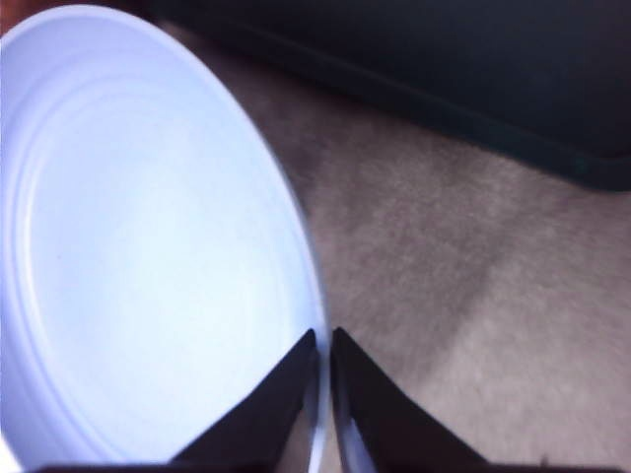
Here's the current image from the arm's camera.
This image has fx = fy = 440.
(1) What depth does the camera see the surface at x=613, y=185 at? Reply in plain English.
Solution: Roughly 0.161 meters from the viewpoint.
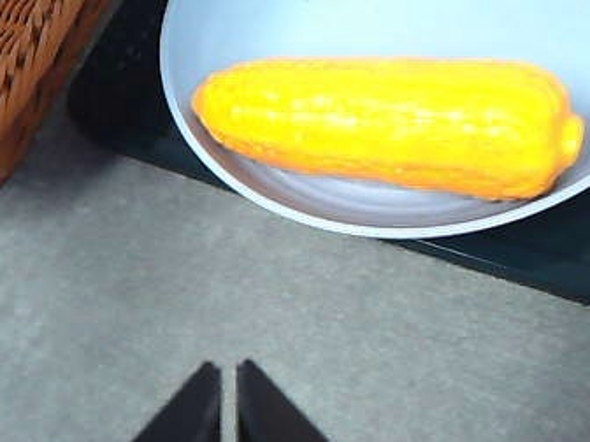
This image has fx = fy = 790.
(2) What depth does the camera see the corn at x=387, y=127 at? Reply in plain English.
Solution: Roughly 0.267 meters from the viewpoint.
